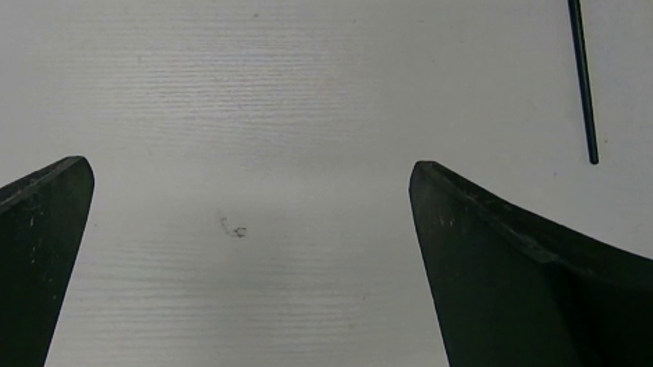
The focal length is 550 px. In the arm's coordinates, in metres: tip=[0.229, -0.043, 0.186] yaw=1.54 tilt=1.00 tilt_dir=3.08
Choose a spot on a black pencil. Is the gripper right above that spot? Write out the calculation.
Black pencil: pixel (575, 36)
Where the gripper would land: (245, 171)
Offset right in the picture ≈ 0.205 m
Offset up in the picture ≈ 0.084 m
Picture right, in the arm's axes = (cos(yaw), sin(yaw)) = (cos(1.54), sin(1.54)) = (0.031, 1.000)
Picture up, in the arm's axes = (-sin(yaw), cos(yaw)) = (-1.000, 0.031)
Move = offset right × picture right + offset up × picture up = 0.205 × (0.031, 1.000) + 0.084 × (-1.000, 0.031) = (-0.078, 0.208) m
New position = tip + move = (0.229, -0.043) + (-0.078, 0.208) = (0.151, 0.165) m
Length of the move = √((-0.078)² + 0.208²) = 0.222 m
Lined up (within 0.02 m)? 0.222 ≥ 0.02, so no
